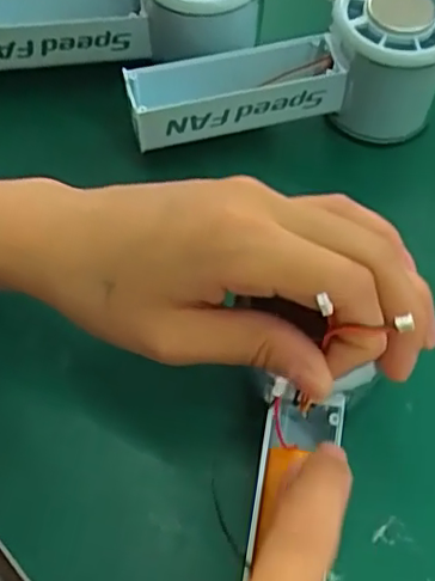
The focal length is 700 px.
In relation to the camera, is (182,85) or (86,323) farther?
(182,85)

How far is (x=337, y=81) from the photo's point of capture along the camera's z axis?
31.2 centimetres

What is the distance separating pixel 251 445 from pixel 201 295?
0.305 ft

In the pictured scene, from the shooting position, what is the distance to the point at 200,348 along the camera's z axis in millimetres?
211

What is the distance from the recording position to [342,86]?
31.4 centimetres

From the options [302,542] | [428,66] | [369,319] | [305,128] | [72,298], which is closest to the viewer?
[302,542]

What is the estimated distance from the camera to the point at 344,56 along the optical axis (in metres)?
0.303

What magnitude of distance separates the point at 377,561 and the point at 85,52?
25.8cm

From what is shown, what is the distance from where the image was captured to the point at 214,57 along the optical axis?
0.312 meters

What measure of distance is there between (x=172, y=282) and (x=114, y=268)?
0.063ft

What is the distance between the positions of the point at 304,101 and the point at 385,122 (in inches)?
1.61

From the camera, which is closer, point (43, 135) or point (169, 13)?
point (169, 13)

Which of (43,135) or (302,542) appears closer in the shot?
(302,542)

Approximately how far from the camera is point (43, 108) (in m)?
0.344

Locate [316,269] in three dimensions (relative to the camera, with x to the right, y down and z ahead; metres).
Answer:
(0.028, -0.006, 0.196)

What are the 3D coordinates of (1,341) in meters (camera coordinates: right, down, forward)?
(-0.093, 0.022, 0.307)

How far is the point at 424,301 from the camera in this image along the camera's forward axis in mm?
218

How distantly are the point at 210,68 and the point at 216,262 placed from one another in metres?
0.159

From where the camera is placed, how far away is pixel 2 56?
33.2 centimetres

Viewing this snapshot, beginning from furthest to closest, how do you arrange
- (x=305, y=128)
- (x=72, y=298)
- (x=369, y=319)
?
(x=305, y=128)
(x=72, y=298)
(x=369, y=319)

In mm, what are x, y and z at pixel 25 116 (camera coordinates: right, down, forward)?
(-93, -85, 344)

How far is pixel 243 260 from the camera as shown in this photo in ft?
0.631

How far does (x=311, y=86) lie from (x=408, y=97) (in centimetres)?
4.4
